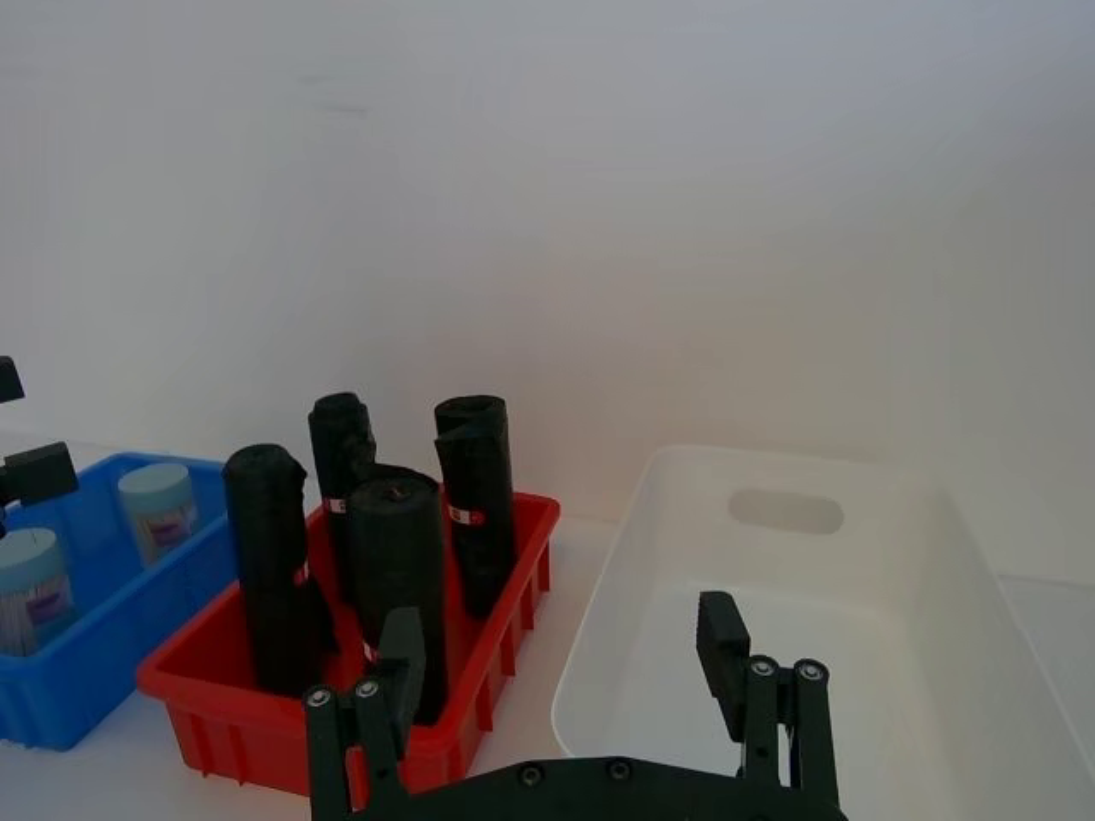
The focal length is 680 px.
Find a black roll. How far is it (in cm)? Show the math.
Pixel: (291, 628)
Edge pixels: (240, 577), (307, 565)
Size in pixels = sqrt((307 - 240)^2 + (577 - 565)^2) = 68 px
Physical size: about 3.7 cm
Distance from the camera = focal length * physical size / size in pixels = 680 * 3.7 / 68 = 37.0 cm
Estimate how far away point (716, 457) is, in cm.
49.2
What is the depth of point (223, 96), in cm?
57.3
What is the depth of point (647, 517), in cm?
46.7
